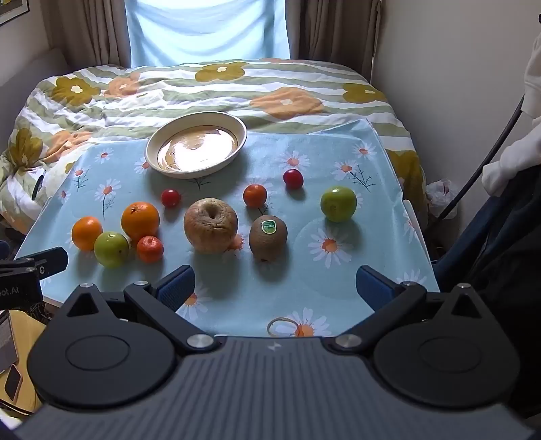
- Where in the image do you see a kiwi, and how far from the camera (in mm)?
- <268, 238>, 314mm
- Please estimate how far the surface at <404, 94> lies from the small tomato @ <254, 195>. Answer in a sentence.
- The real-world distance between the surface at <404, 94> and the small tomato @ <254, 195> is approximately 1127mm.
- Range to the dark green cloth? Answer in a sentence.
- This image doesn't seem to have a dark green cloth in it.
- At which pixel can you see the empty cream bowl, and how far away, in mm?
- <196, 150>, 477mm
